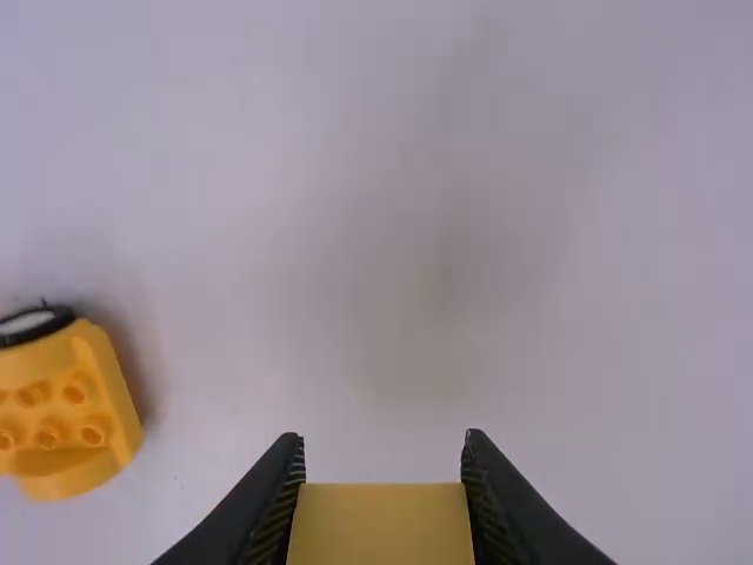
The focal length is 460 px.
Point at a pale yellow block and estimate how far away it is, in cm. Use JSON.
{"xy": [346, 524], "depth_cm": 8.0}
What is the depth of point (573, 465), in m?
0.18
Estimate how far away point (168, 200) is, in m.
0.14
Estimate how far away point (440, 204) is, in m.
0.14
